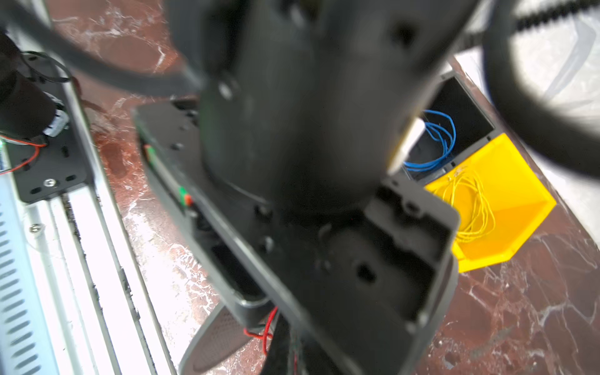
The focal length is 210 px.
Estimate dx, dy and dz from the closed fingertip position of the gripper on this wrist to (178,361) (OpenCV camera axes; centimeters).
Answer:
(-12.8, 13.2, 14.5)

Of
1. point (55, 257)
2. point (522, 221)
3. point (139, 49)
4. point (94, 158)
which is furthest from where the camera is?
point (139, 49)

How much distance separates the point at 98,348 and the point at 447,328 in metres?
0.446

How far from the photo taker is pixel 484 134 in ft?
1.092

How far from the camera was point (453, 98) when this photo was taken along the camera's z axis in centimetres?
34.9

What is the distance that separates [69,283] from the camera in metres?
0.239

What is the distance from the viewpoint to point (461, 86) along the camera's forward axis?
33.6cm

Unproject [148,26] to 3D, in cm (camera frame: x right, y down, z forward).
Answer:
(-24.2, -25.8, 35.6)

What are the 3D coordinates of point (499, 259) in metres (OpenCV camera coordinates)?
(0.264, 0.084, 0.268)

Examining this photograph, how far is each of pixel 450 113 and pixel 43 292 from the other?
0.606 metres

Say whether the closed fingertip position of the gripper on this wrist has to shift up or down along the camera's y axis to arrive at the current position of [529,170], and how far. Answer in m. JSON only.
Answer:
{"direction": "up", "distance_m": 0.077}

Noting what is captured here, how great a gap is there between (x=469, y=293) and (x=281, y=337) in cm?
40.6

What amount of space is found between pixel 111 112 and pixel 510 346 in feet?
2.208

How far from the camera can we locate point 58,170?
26.4cm

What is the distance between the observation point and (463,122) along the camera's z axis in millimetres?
350

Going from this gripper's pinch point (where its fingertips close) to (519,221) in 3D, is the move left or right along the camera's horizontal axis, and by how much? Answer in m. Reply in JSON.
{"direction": "right", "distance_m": 0.336}

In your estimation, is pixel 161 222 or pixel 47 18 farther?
pixel 47 18

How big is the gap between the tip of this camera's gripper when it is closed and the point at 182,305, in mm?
222

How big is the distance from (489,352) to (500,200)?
8.48 inches

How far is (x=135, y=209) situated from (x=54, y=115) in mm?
153

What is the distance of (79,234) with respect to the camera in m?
0.256

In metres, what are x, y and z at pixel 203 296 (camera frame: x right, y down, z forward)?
(-0.109, 0.124, 0.262)

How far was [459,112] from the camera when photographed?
0.350m

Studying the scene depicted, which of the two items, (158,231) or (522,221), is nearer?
(158,231)

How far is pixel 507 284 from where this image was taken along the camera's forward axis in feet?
1.132

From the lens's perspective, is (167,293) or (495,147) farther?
(495,147)

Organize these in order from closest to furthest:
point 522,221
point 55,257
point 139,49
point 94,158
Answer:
point 55,257 → point 94,158 → point 522,221 → point 139,49
